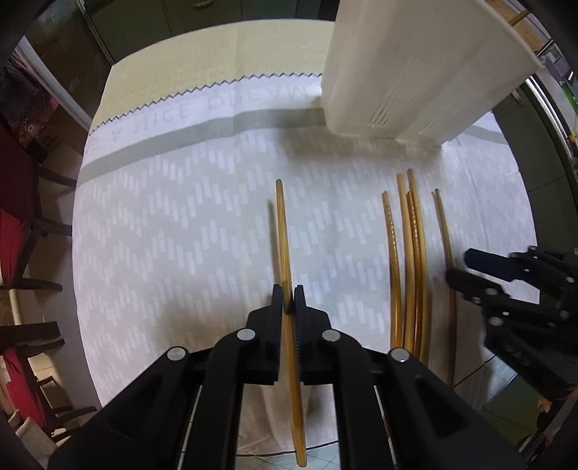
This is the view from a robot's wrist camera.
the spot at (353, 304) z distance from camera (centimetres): 14.9
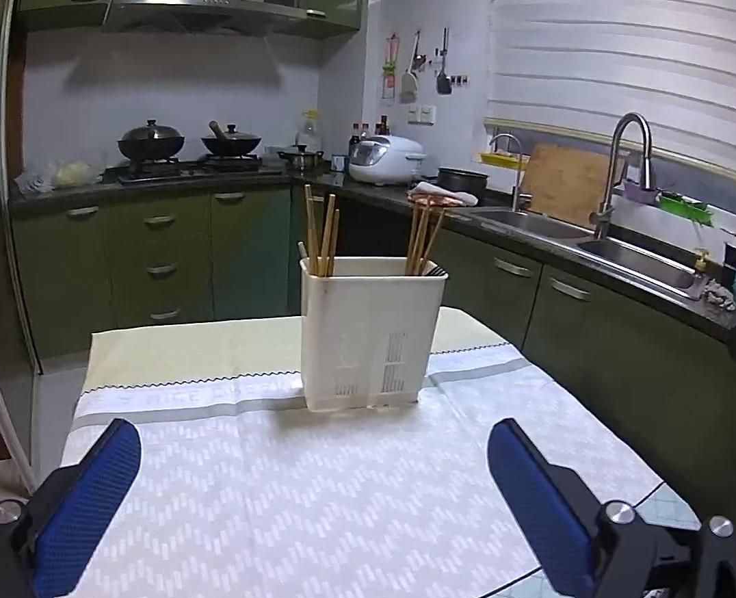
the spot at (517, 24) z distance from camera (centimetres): 147.3
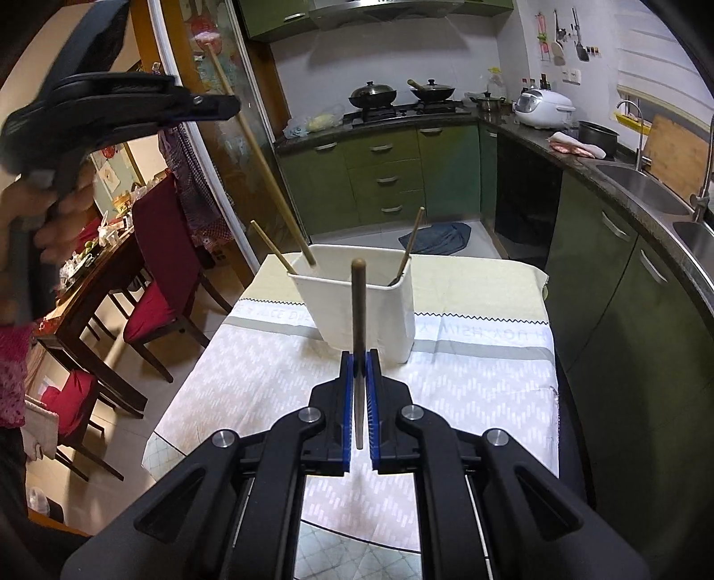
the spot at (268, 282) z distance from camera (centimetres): 60.6
